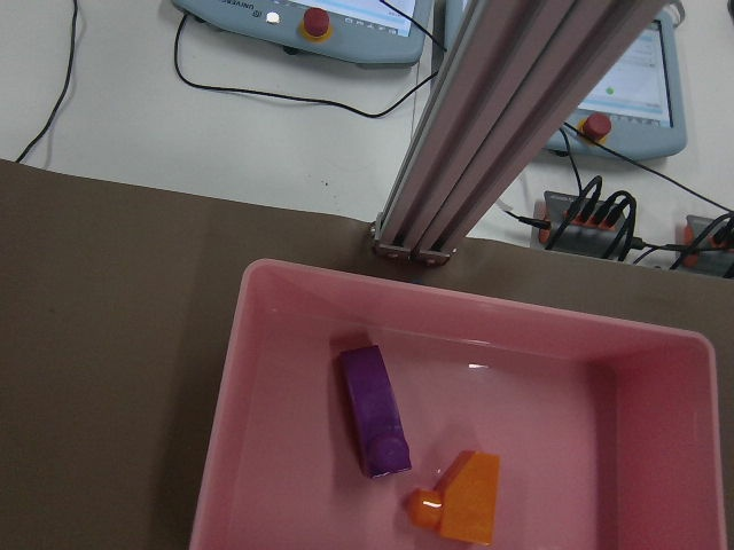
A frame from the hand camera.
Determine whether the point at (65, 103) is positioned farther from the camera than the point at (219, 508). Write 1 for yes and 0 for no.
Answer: 1
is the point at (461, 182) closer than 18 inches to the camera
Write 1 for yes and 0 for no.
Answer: 1
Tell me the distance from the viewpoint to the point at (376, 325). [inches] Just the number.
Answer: 17.4
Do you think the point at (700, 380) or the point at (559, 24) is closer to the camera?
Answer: point at (559, 24)
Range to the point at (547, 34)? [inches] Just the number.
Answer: 8.2
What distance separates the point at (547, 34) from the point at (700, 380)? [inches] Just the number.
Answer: 11.0
